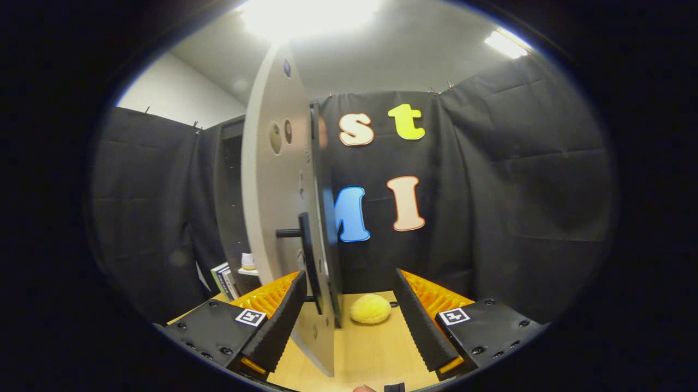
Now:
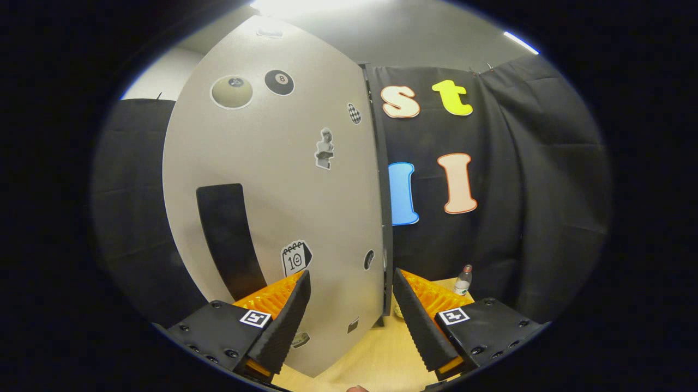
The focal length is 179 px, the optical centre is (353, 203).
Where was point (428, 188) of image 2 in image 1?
[378, 209]
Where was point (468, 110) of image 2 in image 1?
[420, 134]
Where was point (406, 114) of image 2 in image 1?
[360, 141]
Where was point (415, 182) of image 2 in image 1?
[365, 204]
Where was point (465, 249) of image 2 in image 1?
[418, 262]
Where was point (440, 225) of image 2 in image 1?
[390, 241]
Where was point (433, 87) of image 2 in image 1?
[389, 112]
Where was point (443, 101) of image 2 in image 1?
[396, 126]
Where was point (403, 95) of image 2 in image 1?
[359, 123]
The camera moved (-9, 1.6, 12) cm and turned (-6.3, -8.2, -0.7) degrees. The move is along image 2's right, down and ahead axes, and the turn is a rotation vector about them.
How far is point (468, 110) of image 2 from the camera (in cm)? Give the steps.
Same point in image 1: (420, 134)
Lens distortion: too large to triangulate
Estimated depth ≈ 68.3 cm
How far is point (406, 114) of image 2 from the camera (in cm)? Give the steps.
Same point in image 1: (360, 141)
Lens distortion: too large to triangulate
Estimated depth ≈ 77.6 cm
